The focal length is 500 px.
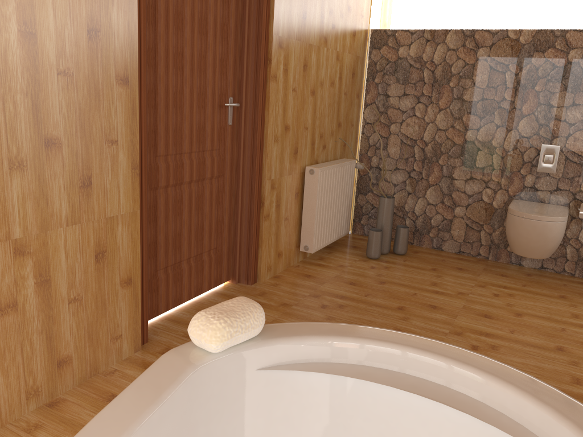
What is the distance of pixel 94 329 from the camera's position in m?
2.04

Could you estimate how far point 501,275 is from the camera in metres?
3.62

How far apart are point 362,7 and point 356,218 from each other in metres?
1.71

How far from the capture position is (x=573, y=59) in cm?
343

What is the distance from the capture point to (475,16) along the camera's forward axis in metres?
3.67

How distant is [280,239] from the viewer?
3.34 m

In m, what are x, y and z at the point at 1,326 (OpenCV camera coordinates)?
(-0.96, 0.36, 1.68)

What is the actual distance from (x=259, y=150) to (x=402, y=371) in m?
2.10

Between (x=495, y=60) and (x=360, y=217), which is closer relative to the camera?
(x=495, y=60)

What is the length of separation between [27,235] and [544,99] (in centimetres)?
337

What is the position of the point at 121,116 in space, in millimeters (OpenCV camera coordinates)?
(-665, -397, 1975)

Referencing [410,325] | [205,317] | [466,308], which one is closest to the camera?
[205,317]

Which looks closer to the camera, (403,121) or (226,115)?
(226,115)

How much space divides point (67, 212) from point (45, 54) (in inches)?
21.5

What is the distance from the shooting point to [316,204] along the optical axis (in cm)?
344

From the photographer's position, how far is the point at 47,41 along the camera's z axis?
5.41ft

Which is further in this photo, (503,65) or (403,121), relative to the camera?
(403,121)

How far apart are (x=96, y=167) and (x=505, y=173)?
299 centimetres

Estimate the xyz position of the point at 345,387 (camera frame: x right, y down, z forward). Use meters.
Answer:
(0.11, 0.35, 1.06)

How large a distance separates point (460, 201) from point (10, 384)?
3271 mm

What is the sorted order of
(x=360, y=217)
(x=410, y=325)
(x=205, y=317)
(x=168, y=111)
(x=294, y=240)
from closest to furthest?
(x=205, y=317) → (x=168, y=111) → (x=410, y=325) → (x=294, y=240) → (x=360, y=217)

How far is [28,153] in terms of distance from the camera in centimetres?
166

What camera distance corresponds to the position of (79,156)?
6.01 feet
